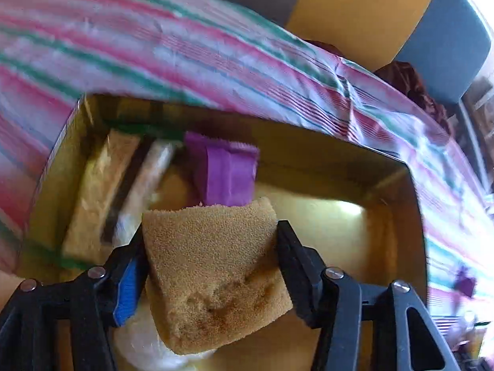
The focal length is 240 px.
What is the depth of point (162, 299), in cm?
8.3
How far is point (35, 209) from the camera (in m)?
0.099
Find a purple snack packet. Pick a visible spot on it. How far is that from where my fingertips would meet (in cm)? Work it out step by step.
Where the fingertips would meet: pixel (214, 222), depth ≈ 13.1 cm
Purple snack packet: pixel (225, 166), depth ≈ 15.0 cm
Forward = object depth - fingertip depth = 15.0 - 13.1 = 1.9 cm
Right of the fingertips ≈ 0.7 cm
Down from the fingertips ≈ -3.0 cm
Distance = √(forward² + right² + down²) = √(1.9² + 0.7² + (-3.0)²) = 3.6 cm
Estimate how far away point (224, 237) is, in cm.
9.8
